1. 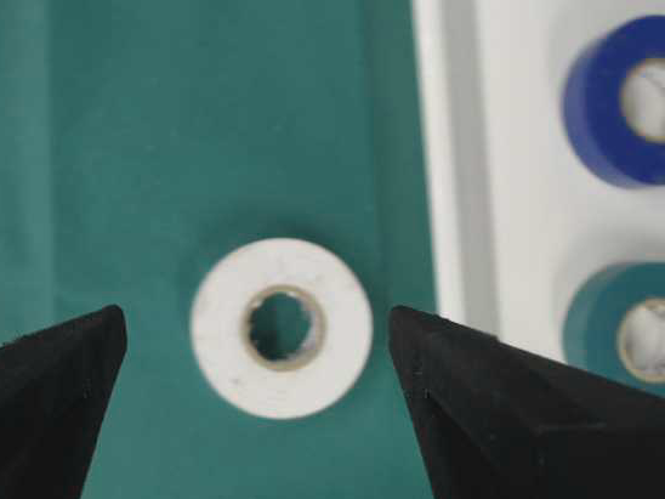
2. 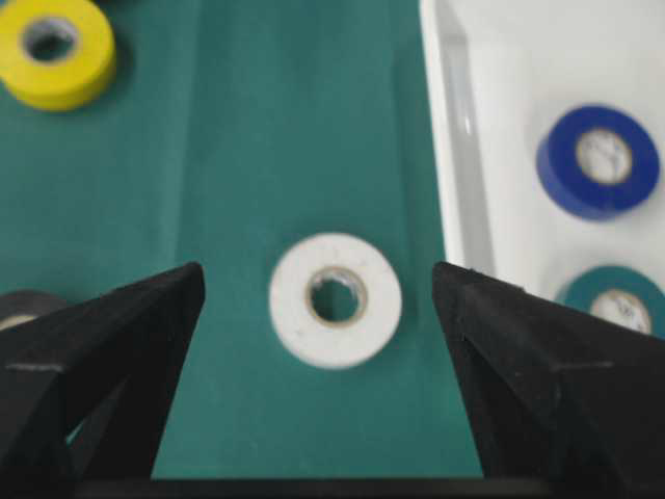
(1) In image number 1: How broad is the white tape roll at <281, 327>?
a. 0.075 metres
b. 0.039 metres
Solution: a
